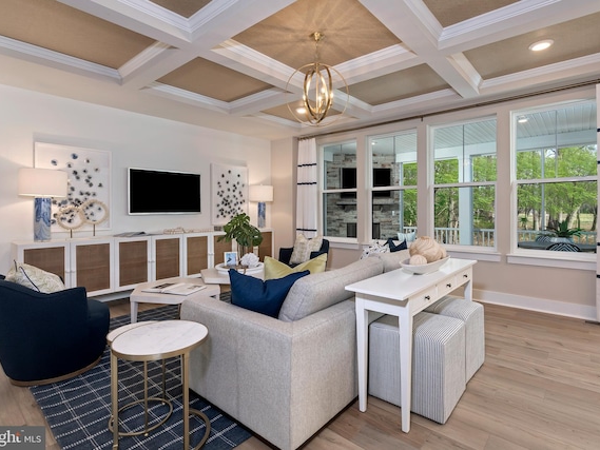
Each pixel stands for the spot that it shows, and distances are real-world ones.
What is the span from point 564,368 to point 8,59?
534 centimetres

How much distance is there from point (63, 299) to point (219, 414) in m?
1.35

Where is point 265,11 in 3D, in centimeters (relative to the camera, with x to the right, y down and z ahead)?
(-23, -143, 225)

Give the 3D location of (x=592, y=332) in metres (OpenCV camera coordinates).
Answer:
(2.85, 1.05, 3.20)

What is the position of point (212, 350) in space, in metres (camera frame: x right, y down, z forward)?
(-0.52, 0.75, 2.02)

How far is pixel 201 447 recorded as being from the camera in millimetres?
1763

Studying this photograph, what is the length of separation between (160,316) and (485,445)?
3335 millimetres

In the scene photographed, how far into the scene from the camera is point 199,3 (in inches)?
94.9

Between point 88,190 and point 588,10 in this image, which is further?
point 88,190

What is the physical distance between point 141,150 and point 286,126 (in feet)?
7.20

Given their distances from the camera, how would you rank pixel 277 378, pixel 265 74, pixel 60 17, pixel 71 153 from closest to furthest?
pixel 277 378
pixel 60 17
pixel 265 74
pixel 71 153

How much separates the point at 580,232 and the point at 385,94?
280 centimetres

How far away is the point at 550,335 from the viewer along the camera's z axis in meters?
3.14

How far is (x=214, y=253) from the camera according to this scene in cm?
516

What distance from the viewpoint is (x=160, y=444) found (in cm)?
179

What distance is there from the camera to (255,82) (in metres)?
3.81

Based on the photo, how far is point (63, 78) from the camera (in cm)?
353

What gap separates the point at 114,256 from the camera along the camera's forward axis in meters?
4.20

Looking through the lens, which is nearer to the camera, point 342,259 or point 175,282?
point 175,282

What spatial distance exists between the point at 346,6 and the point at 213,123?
329 cm

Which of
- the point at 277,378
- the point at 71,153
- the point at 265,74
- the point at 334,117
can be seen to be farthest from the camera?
the point at 334,117

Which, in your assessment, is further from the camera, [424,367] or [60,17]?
[60,17]

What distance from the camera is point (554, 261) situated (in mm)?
3758
